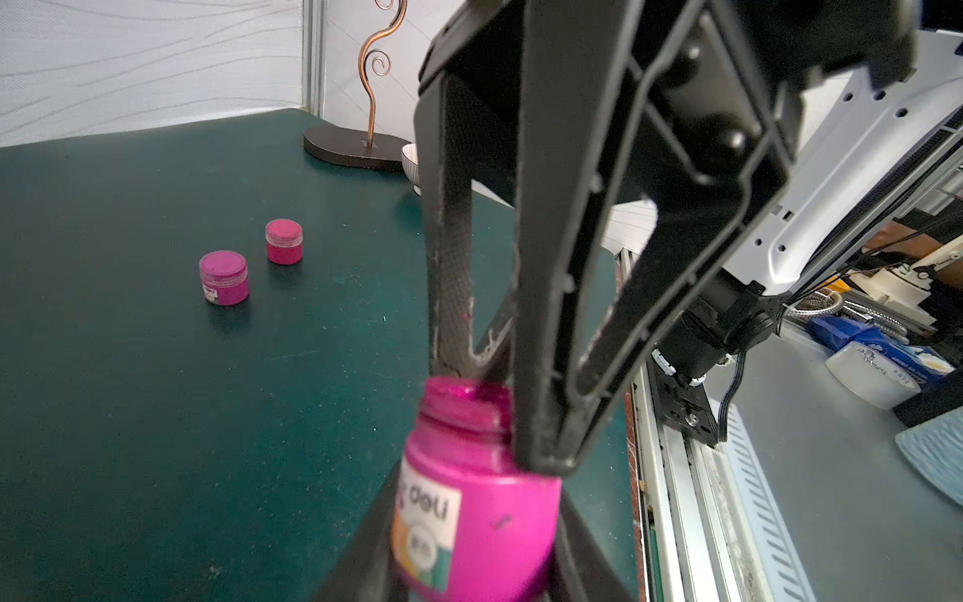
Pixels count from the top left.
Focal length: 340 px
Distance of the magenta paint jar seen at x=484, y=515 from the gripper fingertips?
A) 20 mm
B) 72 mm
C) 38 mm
C
